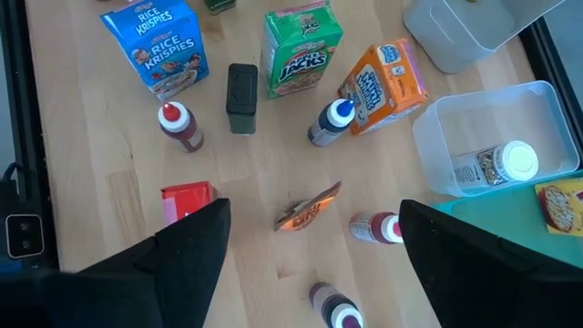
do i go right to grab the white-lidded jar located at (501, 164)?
Yes
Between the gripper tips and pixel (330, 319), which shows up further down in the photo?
In the photo, pixel (330, 319) appears further down.
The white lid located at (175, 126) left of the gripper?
Yes
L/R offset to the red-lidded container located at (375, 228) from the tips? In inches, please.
Around 3.2 in to the right.
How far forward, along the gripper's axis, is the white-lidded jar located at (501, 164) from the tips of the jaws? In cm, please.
Approximately 20.3 cm.
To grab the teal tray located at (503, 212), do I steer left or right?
Hmm, right.
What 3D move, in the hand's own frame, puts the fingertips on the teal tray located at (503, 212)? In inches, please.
The hand-frame displacement from the fingertips to the teal tray located at (503, 212) is 11.7 in to the right, 6.4 in down and 10.9 in forward.
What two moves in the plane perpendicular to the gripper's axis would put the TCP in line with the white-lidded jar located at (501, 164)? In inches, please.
You'd move 8.6 in to the right and 2.3 in down.
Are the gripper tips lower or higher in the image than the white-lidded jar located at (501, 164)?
In the image, the gripper tips appear lower than the white-lidded jar located at (501, 164).
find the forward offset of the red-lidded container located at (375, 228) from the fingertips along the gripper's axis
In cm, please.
Close to 17.6 cm.
